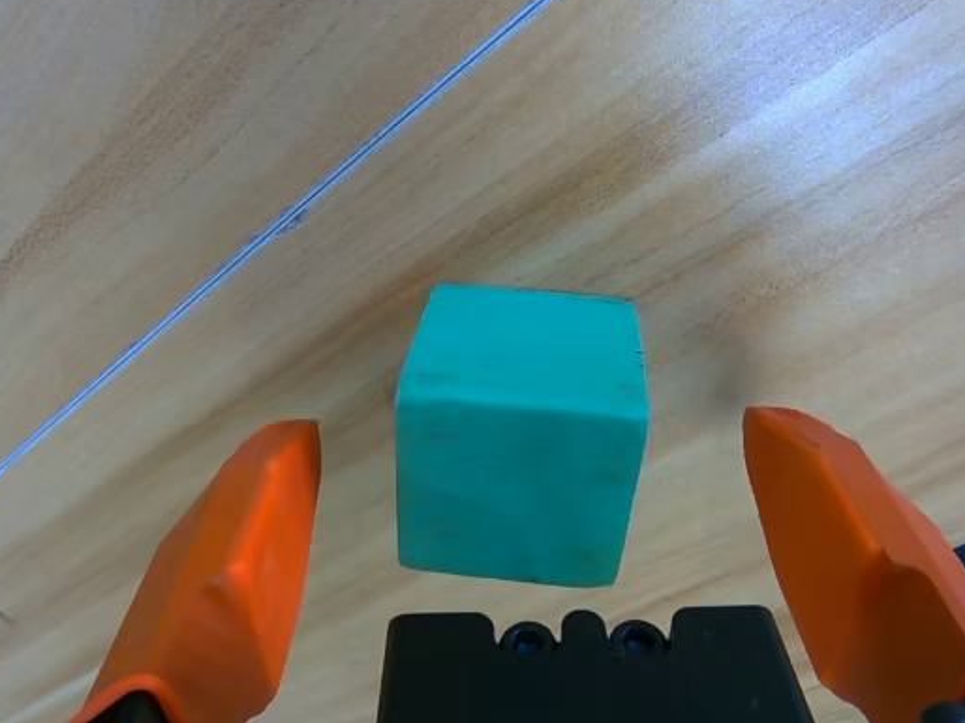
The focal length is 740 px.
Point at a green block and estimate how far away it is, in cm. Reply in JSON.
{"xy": [522, 432], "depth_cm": 11.8}
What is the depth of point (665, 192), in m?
0.134
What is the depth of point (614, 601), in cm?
19.6
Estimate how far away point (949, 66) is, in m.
0.118
